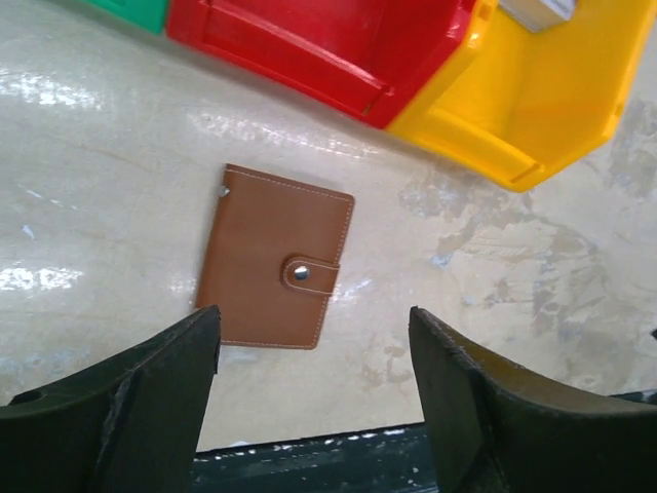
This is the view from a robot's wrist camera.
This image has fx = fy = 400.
[request] The card holder @ (x=279, y=228) doesn't move. Which way, right or left, does the yellow bin @ (x=520, y=102) need to travel in the image to reach it?
[reply] left
[request] To bring the card holder @ (x=279, y=228) over to the yellow bin @ (x=520, y=102), does the robot need to move it down or up in the image?
[reply] up
